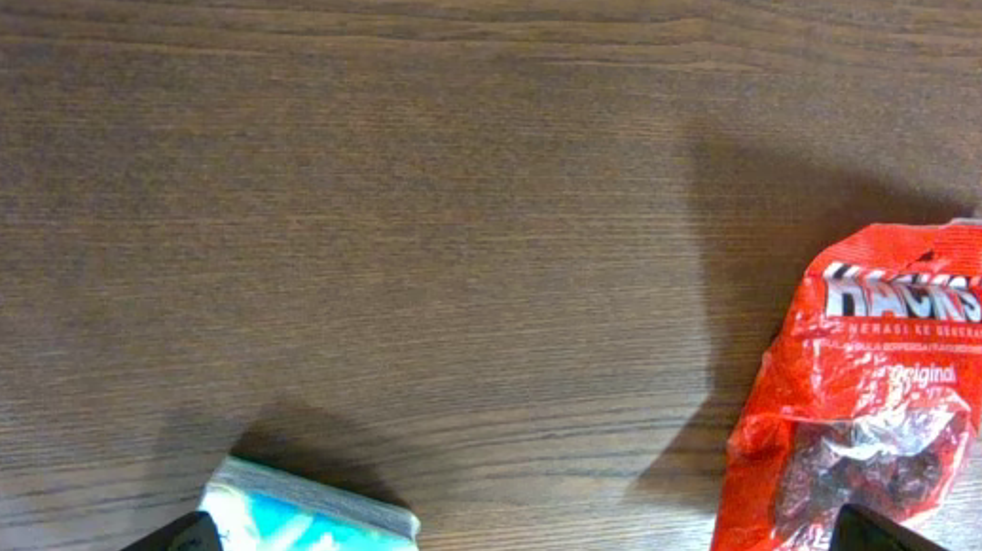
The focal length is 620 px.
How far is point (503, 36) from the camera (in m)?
0.211
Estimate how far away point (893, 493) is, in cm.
24.3
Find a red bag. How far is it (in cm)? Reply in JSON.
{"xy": [859, 419], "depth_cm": 23.3}
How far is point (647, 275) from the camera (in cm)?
23.9
